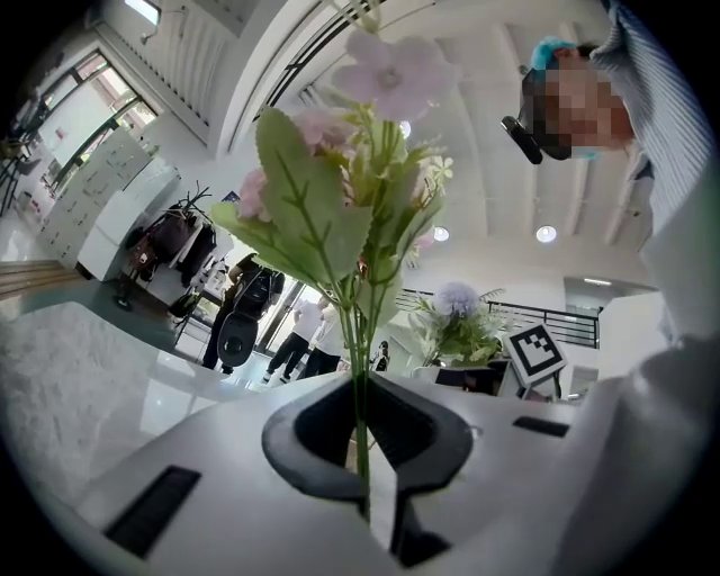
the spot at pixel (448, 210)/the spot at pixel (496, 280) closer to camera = the spot at pixel (496, 280)
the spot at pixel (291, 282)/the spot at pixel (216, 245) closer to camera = the spot at pixel (216, 245)
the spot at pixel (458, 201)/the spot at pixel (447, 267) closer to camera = the spot at pixel (458, 201)
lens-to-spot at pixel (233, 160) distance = 212 centimeters
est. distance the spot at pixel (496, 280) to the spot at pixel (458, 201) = 282 centimeters
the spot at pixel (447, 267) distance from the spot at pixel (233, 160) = 659 centimeters
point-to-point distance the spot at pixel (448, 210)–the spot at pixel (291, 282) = 548 centimeters
